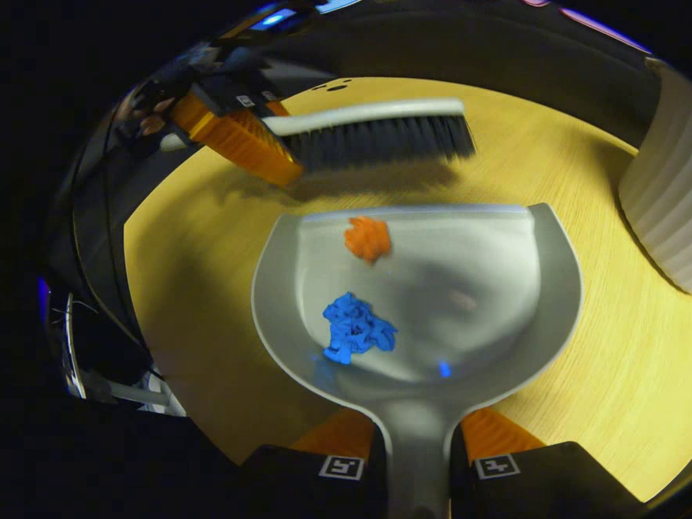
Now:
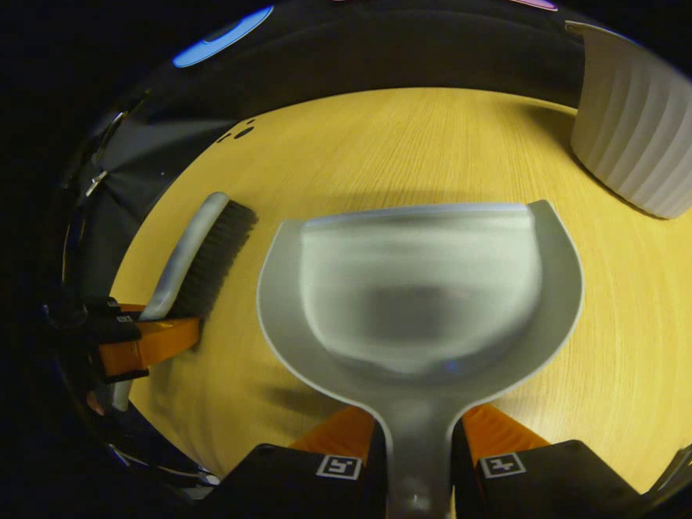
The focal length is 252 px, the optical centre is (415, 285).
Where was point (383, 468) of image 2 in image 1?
on the gripper
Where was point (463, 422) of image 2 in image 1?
on the gripper
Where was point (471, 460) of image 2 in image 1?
on the gripper
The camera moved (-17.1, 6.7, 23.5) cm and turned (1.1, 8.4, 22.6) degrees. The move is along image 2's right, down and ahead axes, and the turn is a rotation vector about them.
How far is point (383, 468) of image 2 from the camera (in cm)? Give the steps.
In image 1: it moves with the camera, so can't triangulate
Depth ≈ 6.8 cm
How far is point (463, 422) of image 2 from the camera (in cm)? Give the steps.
In image 1: it moves with the camera, so can't triangulate
Depth ≈ 10.0 cm
